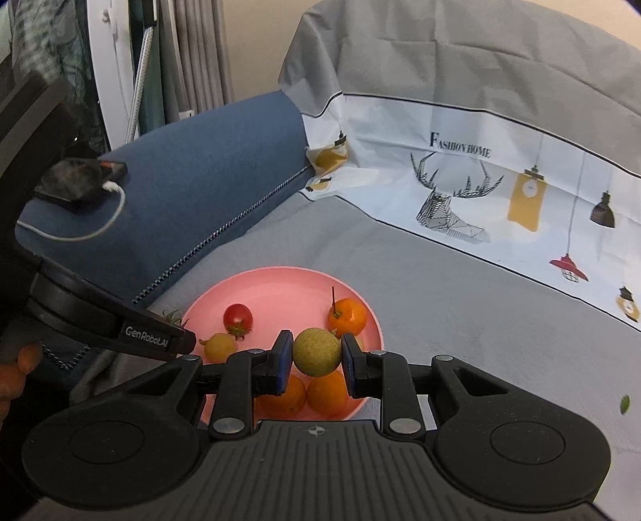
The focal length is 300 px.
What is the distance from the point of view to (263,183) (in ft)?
1.466

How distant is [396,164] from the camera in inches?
21.80

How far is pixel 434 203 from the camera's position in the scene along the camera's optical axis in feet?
1.548

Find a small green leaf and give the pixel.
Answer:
(625, 404)

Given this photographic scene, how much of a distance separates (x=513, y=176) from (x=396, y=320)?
0.360 meters

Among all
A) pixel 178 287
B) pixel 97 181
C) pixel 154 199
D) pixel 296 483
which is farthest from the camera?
pixel 178 287

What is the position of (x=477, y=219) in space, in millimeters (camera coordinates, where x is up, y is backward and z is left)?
(84, -449, -267)

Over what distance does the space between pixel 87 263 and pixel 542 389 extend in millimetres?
474

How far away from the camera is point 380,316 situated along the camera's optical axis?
0.321 m

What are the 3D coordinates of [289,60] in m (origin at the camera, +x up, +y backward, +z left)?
(0.462, -0.547, 0.065)

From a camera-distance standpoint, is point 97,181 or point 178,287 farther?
point 178,287

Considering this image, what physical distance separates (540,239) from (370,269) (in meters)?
0.315

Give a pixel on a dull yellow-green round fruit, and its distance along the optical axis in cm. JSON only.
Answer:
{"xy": [316, 352], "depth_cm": 12.7}

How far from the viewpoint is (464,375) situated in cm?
7.9

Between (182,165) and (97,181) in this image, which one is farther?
(182,165)

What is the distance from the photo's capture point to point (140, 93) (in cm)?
53.9

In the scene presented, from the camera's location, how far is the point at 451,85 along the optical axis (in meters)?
0.427

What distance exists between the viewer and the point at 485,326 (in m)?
0.301

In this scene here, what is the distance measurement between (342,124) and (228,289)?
370 millimetres
